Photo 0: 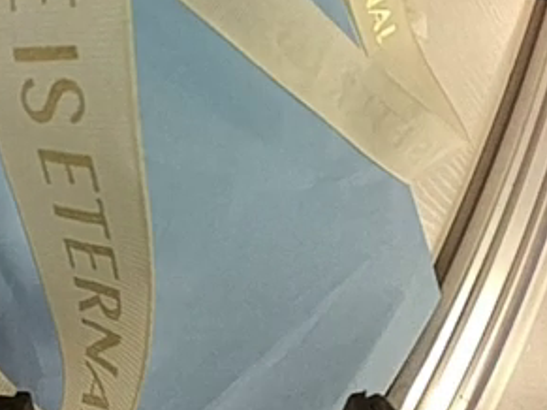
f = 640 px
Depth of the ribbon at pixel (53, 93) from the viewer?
8.4 cm.
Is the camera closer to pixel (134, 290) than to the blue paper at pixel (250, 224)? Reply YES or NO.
YES.
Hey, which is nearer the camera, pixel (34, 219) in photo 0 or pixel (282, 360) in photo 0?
Pixel (34, 219) in photo 0.
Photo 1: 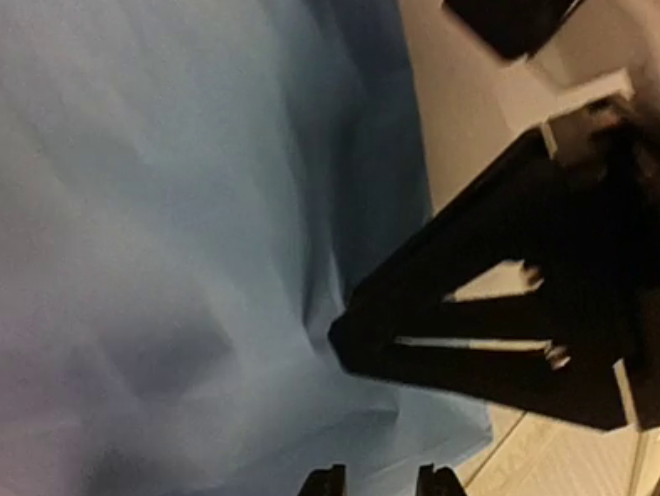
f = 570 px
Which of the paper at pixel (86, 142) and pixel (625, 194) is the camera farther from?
The paper at pixel (86, 142).
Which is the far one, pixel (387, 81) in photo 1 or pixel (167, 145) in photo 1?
Pixel (387, 81) in photo 1.
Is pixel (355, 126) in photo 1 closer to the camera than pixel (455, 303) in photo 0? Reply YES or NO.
YES.
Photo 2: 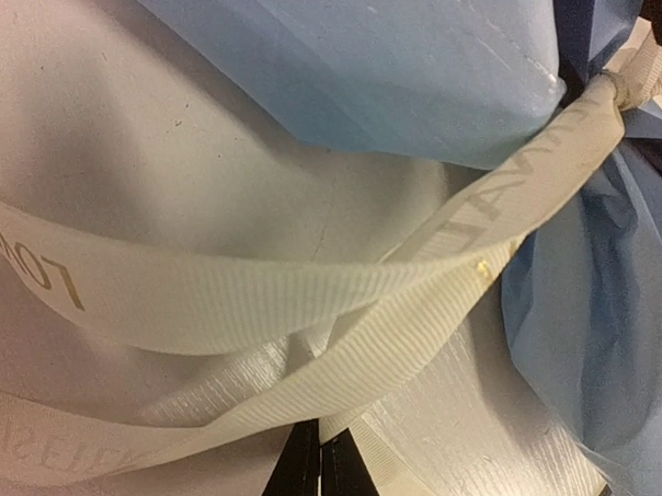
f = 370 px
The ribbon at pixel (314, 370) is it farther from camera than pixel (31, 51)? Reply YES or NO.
NO.
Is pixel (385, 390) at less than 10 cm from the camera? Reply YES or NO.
YES.
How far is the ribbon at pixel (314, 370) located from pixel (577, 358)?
8.3 cm.
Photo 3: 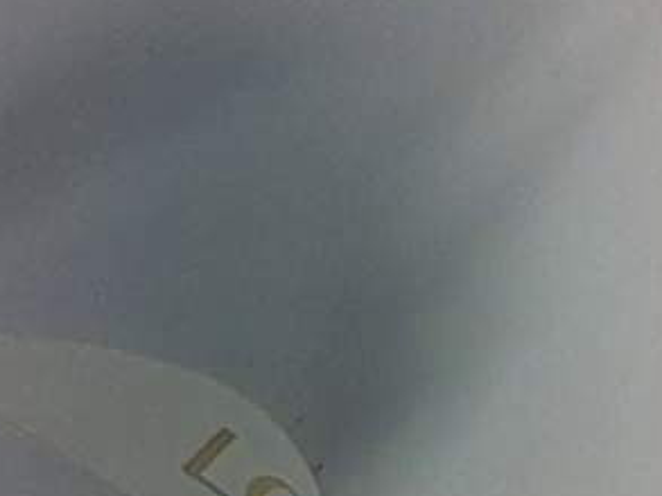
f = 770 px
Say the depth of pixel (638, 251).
19.4 cm.
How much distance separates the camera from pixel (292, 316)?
16.4 cm.
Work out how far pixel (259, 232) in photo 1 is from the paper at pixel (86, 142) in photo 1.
5.7 cm.
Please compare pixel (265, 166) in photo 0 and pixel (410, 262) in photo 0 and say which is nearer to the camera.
Pixel (265, 166) in photo 0.
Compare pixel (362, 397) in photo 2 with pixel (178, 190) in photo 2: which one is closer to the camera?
Pixel (362, 397) in photo 2.
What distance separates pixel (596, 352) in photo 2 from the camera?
8.5 cm.
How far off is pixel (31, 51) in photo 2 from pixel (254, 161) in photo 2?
8.4 cm.
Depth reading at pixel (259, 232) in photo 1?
16.9 cm.
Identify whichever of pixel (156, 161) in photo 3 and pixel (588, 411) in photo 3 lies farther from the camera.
Pixel (588, 411) in photo 3.
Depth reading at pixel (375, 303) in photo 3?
17.0 cm.
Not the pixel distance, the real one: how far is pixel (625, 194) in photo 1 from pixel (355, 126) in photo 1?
9.5 cm.
